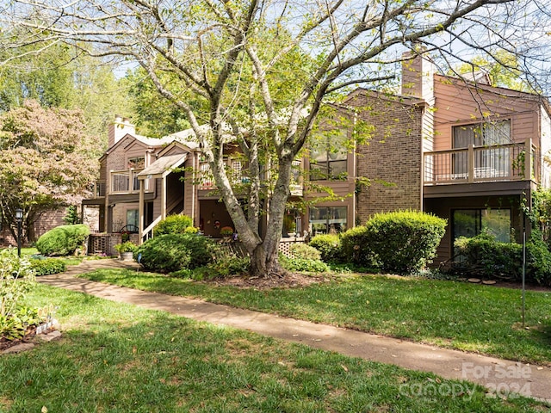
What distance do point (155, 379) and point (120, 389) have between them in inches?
13.7

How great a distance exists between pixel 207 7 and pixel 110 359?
7.84 metres

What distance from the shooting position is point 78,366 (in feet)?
13.7

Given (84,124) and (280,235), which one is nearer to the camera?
(280,235)

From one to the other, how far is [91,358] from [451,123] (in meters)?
13.9

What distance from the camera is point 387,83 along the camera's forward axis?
9.41 metres

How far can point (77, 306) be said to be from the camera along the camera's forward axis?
7082mm

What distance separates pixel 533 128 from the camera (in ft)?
41.4

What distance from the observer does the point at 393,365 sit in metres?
4.33

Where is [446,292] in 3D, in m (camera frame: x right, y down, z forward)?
(3.99, 2.00, 9.02)

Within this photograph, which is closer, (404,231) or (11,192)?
(404,231)

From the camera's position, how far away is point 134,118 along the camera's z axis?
3659 centimetres

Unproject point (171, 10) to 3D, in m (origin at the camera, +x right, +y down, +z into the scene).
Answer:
(-2.29, -4.32, 8.52)

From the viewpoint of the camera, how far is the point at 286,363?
14.3ft

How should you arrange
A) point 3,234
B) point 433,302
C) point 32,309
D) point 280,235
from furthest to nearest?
point 3,234, point 280,235, point 433,302, point 32,309

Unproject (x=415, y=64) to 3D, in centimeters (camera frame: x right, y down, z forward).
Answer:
(520, -526, 1437)

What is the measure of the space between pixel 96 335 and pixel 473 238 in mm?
10863

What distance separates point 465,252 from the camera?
39.3 ft

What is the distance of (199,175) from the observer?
17.5 meters

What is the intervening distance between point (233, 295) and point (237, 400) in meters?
5.04

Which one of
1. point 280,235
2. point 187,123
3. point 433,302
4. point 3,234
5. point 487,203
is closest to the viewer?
point 433,302

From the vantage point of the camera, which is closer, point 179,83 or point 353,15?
point 353,15

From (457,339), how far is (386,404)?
8.29 feet
